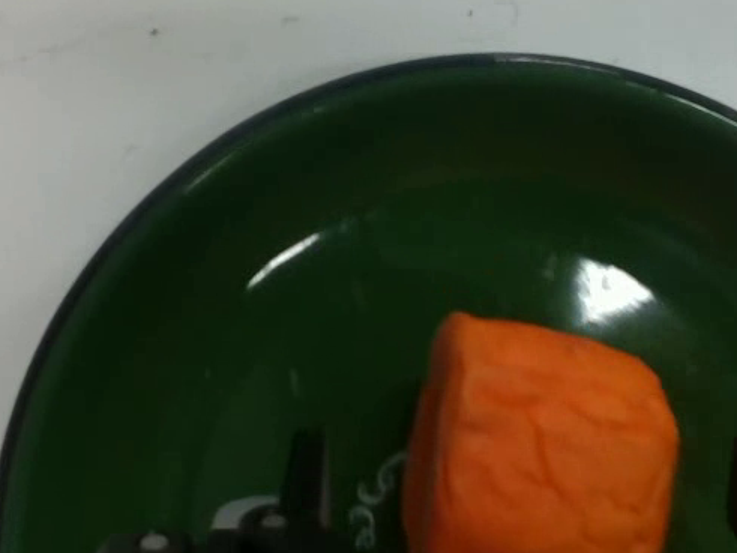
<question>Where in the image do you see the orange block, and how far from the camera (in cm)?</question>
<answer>(542, 459), 18 centimetres</answer>
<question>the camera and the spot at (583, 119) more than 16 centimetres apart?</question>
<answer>yes</answer>
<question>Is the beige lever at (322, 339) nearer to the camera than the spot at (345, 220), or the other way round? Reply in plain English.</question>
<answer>This image doesn't seem to have a beige lever in it.</answer>
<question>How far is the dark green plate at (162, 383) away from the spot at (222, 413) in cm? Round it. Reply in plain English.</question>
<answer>Roughly 2 centimetres in a straight line.</answer>
